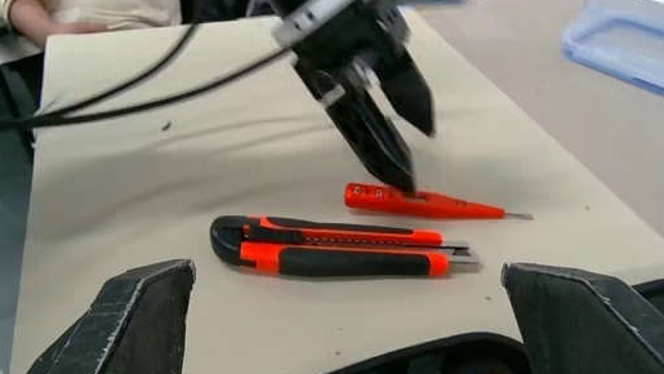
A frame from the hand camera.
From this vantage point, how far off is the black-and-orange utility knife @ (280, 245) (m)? 0.286
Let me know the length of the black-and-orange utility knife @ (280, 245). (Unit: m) 0.154
